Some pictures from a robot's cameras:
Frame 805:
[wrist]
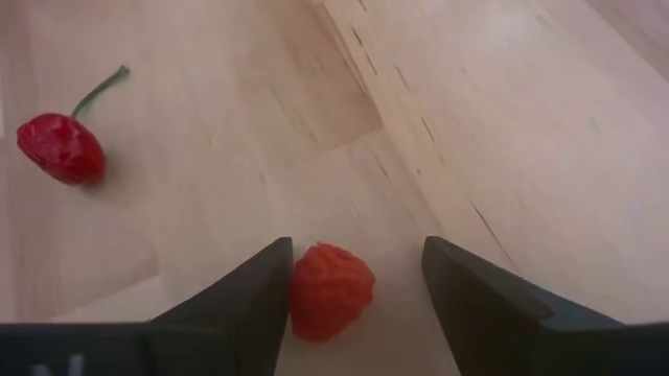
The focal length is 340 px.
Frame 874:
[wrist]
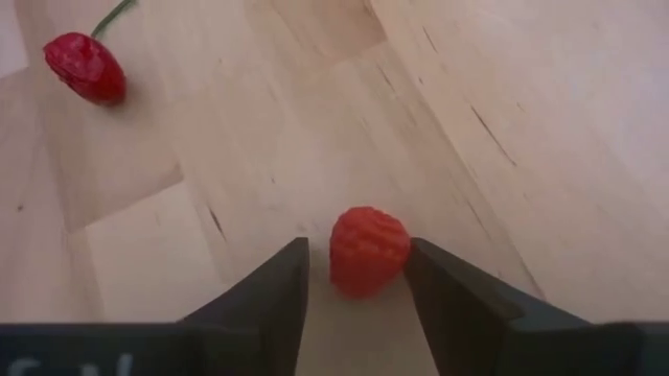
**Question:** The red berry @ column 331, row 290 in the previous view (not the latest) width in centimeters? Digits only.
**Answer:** 2.6

